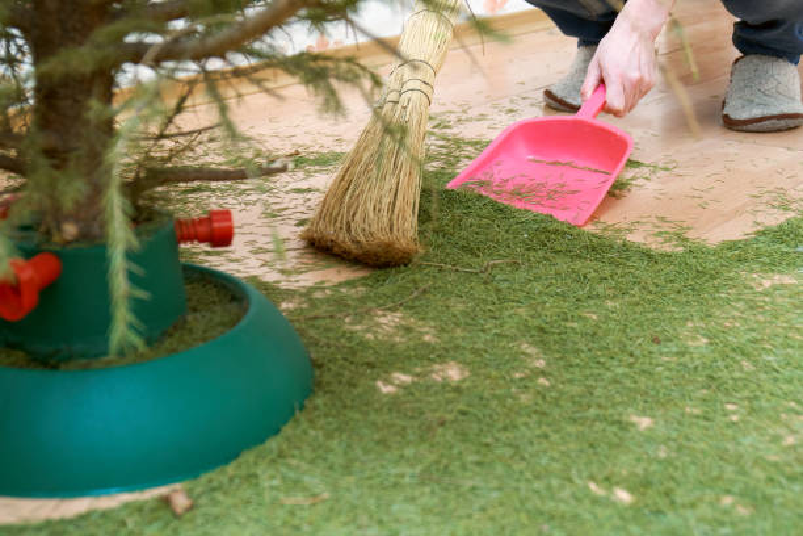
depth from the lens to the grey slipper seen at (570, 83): 1.85m
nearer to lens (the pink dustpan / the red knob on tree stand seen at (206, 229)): the red knob on tree stand
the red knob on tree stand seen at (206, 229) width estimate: 0.03m
